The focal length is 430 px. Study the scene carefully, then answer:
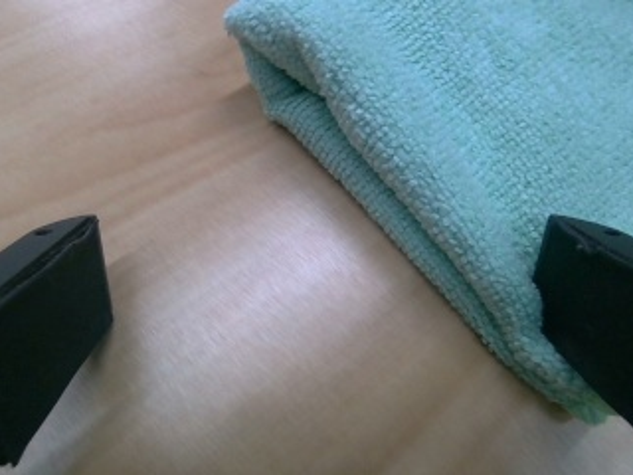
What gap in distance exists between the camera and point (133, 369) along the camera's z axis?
89 mm

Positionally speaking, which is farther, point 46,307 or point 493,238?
point 493,238

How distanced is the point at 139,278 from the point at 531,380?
0.288ft

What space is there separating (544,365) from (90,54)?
13.9 centimetres

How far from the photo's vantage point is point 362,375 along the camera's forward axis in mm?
94

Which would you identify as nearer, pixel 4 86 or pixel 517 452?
pixel 517 452

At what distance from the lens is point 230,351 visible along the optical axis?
0.304 ft

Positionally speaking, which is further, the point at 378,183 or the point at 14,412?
the point at 378,183

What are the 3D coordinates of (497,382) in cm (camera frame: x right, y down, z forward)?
(3.9, 3.2, 9.6)

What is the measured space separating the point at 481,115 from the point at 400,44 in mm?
25

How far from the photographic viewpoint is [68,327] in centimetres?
7.0

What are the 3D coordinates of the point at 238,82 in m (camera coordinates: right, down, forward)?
(-0.023, -0.045, 0.122)

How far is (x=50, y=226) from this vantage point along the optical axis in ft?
0.25

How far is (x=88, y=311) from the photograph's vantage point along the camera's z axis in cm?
7.5

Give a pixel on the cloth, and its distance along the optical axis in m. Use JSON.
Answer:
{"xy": [513, 119], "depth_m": 0.102}

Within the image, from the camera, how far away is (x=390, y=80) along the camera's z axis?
0.306 ft

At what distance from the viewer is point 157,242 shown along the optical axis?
100 millimetres

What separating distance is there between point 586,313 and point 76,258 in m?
0.09
